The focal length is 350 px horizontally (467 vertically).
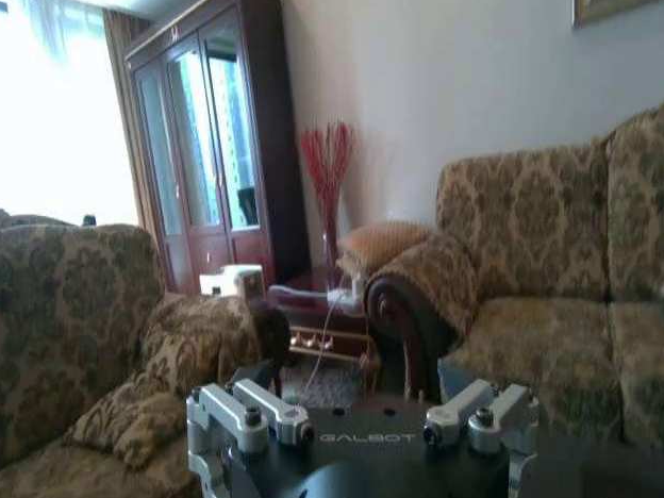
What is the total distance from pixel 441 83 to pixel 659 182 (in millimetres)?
1098

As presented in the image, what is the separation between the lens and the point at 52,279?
123.8 centimetres

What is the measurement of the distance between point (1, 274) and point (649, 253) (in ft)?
7.702

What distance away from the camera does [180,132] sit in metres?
2.893

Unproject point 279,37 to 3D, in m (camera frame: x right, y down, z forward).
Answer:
(-0.389, -1.173, 2.571)

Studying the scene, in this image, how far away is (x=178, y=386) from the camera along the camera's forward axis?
3.649 ft

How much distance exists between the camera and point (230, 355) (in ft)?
3.692

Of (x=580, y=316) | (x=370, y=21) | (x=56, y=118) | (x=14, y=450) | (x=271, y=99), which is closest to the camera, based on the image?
(x=14, y=450)

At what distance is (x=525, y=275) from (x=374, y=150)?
1.138 meters

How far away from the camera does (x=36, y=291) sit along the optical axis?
119.8 centimetres

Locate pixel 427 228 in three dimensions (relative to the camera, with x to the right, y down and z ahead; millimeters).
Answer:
(605, -100, 2180)

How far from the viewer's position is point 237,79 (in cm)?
243.2

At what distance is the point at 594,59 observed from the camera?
1.628 m

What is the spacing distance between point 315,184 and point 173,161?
54.24 inches

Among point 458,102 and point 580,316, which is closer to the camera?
point 580,316

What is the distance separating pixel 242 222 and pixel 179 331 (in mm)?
1397

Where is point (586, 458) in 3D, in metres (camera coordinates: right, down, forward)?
(0.485, 0.299, 0.637)

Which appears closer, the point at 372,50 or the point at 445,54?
the point at 445,54

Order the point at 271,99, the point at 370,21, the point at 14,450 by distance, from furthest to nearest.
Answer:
the point at 271,99 → the point at 370,21 → the point at 14,450

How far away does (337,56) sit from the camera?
7.831 feet

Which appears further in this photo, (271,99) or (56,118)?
(56,118)

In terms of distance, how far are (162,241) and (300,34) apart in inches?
74.47

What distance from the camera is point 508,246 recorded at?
1.624m
